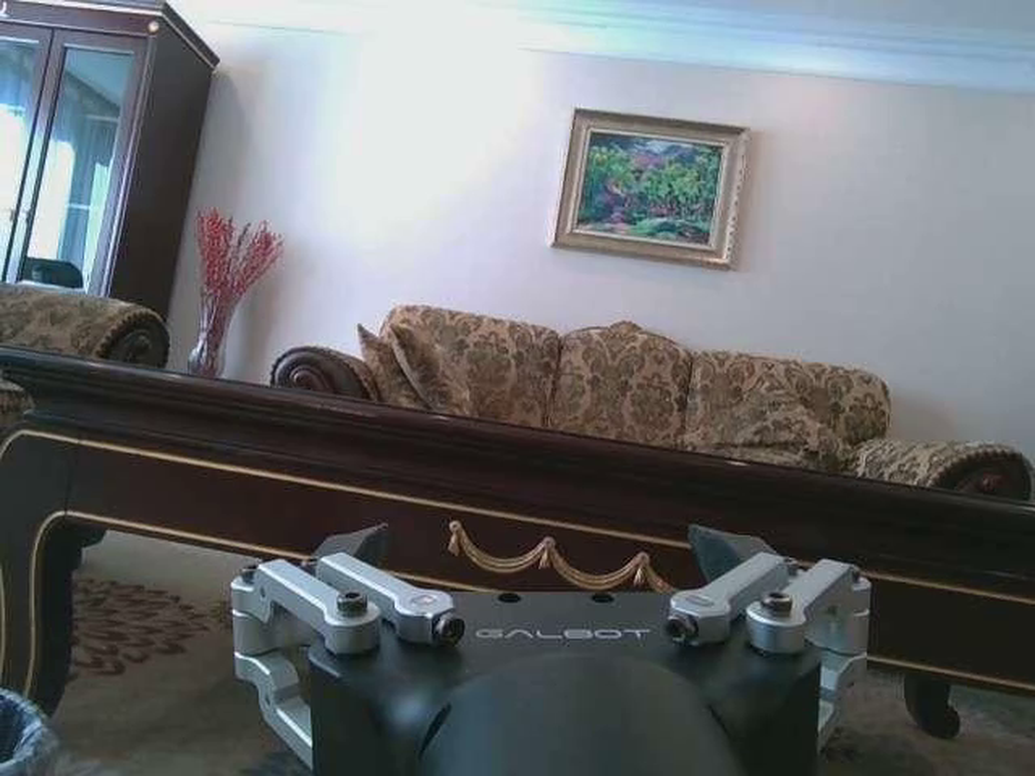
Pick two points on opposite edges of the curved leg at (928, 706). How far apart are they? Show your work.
Actual size ≈ 8.0 cm
Opposite edges: (909, 712), (947, 701)
Apparent size = √((947 − 909)² + (712 − 701)²) = 40 px
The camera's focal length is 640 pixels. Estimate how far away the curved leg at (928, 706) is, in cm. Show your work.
Depth = focal length × actual size / apparent size = 640 × 8.0 / 40 = 128.0 cm
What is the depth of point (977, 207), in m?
2.71
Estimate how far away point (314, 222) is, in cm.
299.8
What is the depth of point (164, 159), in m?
2.83
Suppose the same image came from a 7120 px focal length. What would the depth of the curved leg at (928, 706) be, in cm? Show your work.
Depth = focal length × actual size / apparent size = 7120 × 8.0 / 40 = 1424.0 cm
